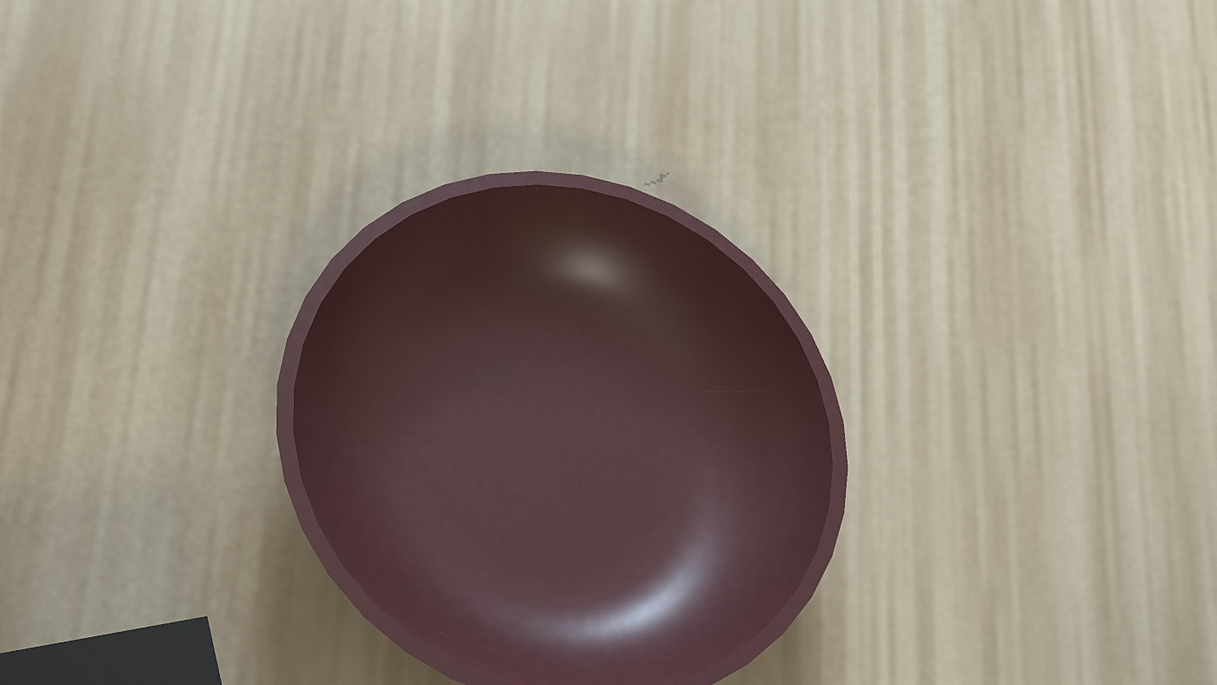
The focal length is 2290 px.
> Is the bowl @ (561,436) in excess of 18cm from the lens?
yes
> Please tell me the depth of pixel (508,262) as seen from the camera. No need to be exact.
44cm
> What is the distance between the camera and pixel (1125,215)? No need to be exact.
50cm
> Pixel (515,537) — depth? No need to be exact.
42cm
